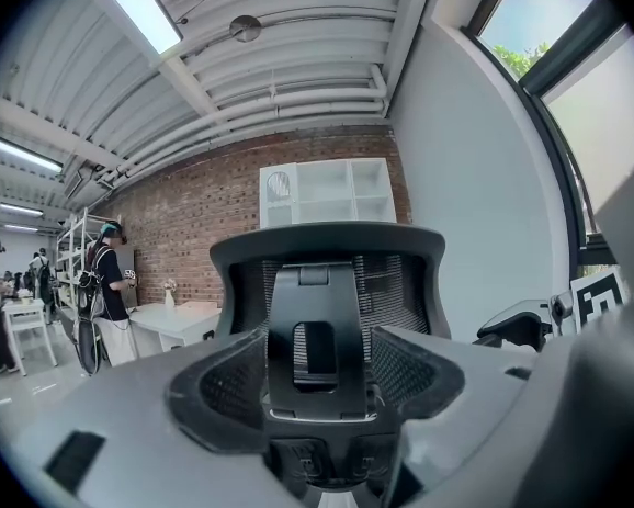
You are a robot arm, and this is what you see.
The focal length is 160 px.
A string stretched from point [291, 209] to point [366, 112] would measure 127 centimeters.
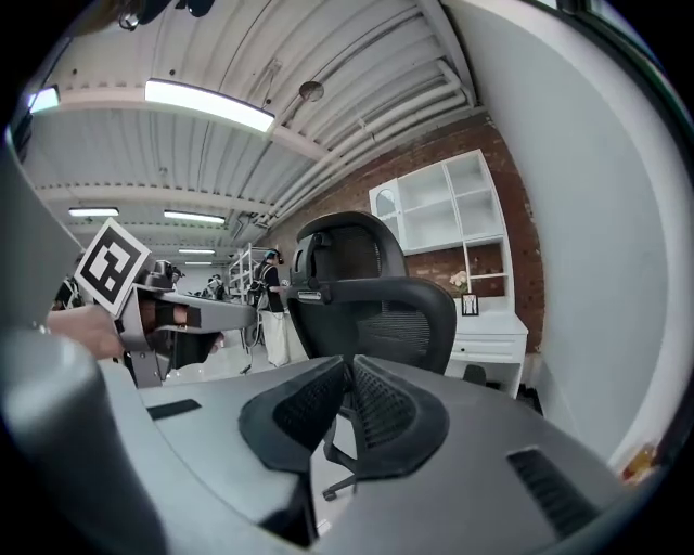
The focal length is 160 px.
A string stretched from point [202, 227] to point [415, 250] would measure 487 centimeters.
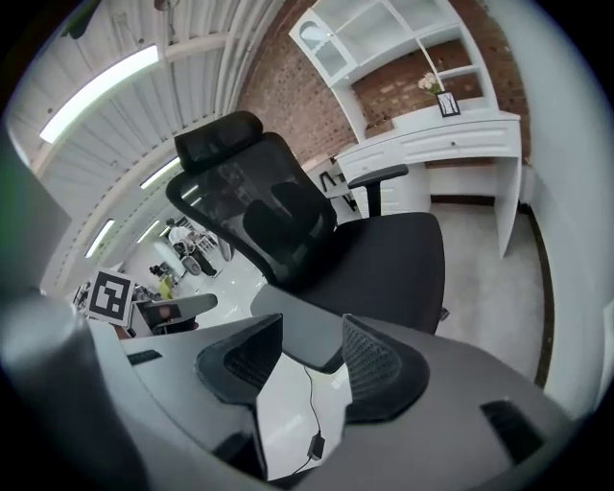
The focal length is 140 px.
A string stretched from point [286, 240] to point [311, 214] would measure 16 centimeters.
